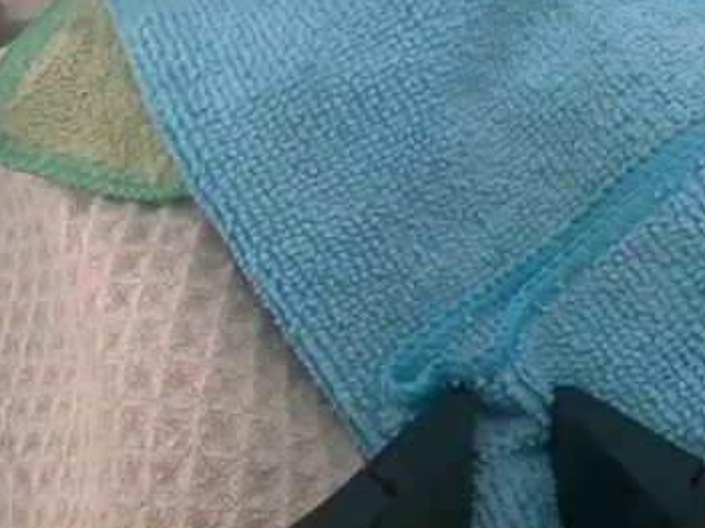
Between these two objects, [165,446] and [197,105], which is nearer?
[165,446]

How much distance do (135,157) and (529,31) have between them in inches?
3.29

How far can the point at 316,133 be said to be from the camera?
0.132m

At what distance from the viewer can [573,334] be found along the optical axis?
0.102 meters

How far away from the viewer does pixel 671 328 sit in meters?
0.098

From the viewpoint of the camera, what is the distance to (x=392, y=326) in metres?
0.115

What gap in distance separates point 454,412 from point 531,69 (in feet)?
0.241

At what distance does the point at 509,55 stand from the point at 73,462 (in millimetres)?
118

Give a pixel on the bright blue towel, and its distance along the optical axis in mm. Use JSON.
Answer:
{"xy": [609, 153], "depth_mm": 114}

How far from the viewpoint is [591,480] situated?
0.268 feet

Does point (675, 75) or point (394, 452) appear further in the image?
point (675, 75)

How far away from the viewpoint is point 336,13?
14.1cm

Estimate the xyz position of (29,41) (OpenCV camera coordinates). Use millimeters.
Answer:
(-70, -49, 157)

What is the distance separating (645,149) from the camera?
111 millimetres

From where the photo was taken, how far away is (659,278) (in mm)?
100

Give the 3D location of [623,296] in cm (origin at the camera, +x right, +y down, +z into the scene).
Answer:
(4.5, 0.5, 10.2)

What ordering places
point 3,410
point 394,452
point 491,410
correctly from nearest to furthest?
point 394,452
point 491,410
point 3,410

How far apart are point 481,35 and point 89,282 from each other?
0.091 m
